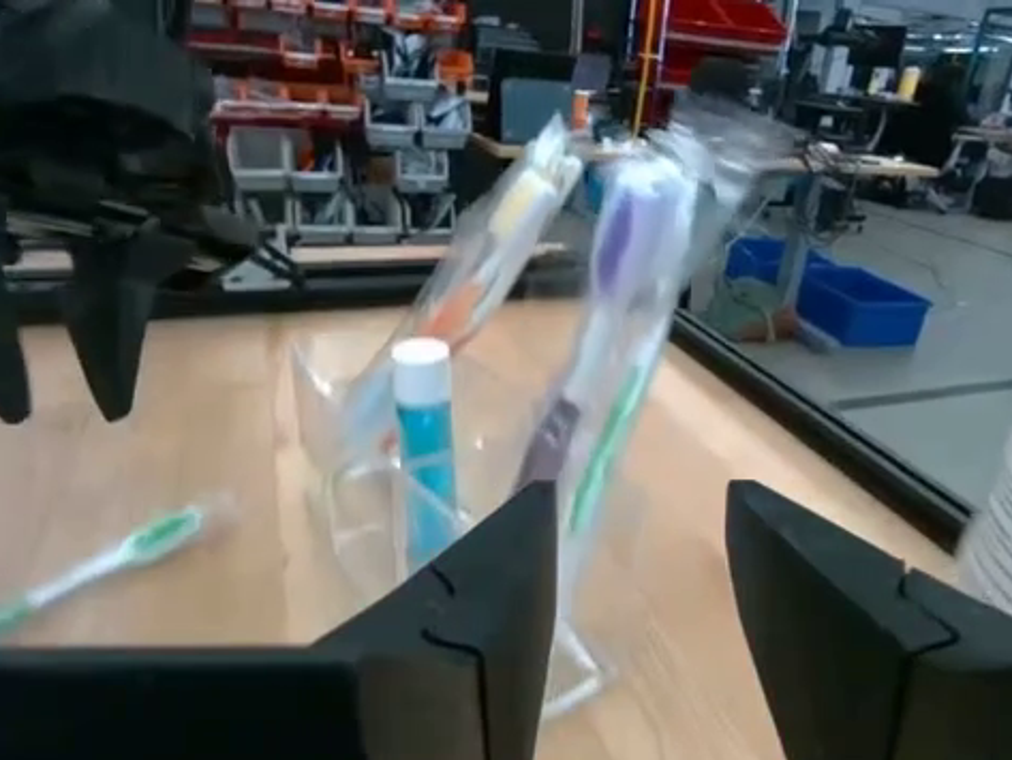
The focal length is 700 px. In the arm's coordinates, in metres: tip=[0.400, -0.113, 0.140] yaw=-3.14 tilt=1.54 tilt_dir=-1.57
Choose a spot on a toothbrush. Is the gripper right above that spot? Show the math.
Toothbrush: at (159, 538)
Where the gripper would land: below the picture
Error right in the picture ~ -0.175 m
Error up in the picture ~ 0.147 m
Picture right, in the arm's axes = (cos(yaw), sin(yaw)) = (cos(-3.14), sin(-3.14)) = (-1.000, -0.002)
Picture up, in the arm's axes = (-sin(yaw), cos(yaw)) = (0.002, -1.000)
Move = error right * picture right + error up * picture up = -0.175 * (-1.000, -0.002) + 0.147 * (0.002, -1.000) = (0.175, -0.147) m
Goal = tip + move = (0.400, -0.113) + (0.175, -0.147) = (0.575, -0.260) m
Distance to move = sqrt(0.175**2 + (-0.147)**2) = 0.229 m
Lined up (within 0.02 m)? 0.229 >= 0.02, so no
